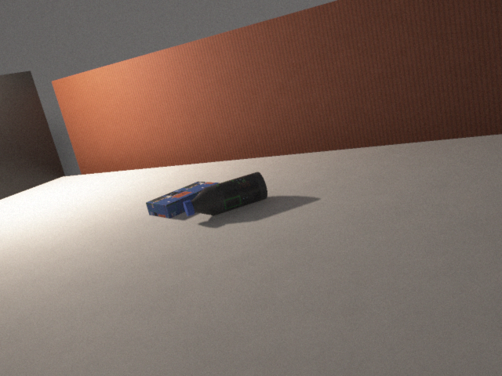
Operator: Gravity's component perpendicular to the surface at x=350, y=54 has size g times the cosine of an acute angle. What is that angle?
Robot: 90°
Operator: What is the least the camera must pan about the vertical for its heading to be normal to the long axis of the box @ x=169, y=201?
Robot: 43°
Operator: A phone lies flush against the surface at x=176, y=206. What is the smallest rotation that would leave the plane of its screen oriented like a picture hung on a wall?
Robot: 1°
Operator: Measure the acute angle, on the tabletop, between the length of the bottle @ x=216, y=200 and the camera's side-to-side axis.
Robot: 21°
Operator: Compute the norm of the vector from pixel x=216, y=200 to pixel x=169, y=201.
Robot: 6 inches
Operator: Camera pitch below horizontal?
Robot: 14°
